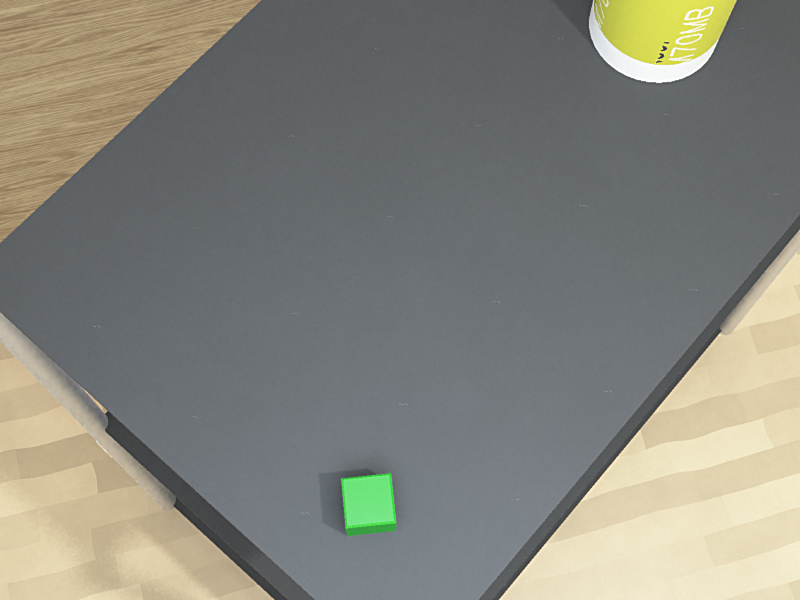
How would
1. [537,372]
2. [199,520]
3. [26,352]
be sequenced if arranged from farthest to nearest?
[199,520] > [26,352] > [537,372]

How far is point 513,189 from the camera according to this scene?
54.7cm

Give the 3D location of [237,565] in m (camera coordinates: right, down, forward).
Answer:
(-0.132, 0.216, 0.989)

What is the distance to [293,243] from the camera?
1.762 feet

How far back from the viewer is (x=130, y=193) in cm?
54.5

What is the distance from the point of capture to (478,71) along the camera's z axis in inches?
22.34

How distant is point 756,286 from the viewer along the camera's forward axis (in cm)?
95.4

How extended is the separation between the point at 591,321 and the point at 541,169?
0.075 m

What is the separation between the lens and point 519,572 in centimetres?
98.3

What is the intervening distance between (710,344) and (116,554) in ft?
1.745

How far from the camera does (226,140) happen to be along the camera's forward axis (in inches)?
21.83

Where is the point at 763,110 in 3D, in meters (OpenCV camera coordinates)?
(0.167, -0.087, 0.561)

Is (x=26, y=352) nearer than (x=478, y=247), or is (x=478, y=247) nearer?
(x=478, y=247)

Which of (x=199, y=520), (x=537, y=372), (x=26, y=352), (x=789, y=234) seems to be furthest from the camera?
(x=199, y=520)

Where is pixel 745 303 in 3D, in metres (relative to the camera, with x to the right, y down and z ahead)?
(0.280, 0.003, 0.988)

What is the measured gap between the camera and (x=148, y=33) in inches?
79.88

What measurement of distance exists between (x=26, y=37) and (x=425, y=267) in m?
1.675

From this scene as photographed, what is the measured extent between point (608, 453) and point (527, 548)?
0.079 meters

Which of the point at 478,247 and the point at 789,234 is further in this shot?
the point at 789,234

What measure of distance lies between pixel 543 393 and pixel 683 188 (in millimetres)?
117

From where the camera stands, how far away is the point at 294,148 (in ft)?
1.815

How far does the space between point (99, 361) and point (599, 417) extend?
8.38 inches

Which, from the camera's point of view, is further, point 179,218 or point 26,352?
point 26,352
